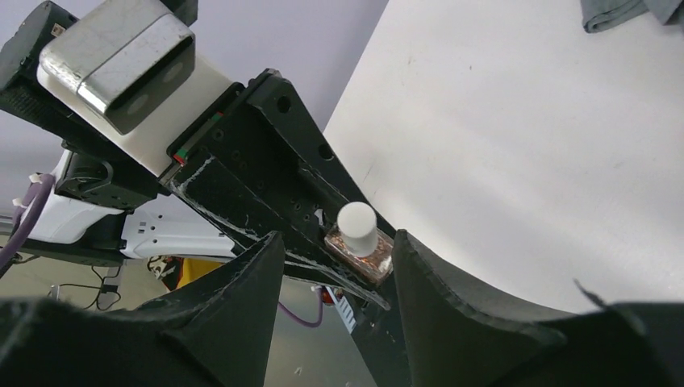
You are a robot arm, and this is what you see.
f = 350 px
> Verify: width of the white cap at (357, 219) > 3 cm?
no
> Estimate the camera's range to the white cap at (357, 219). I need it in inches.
5.3 in
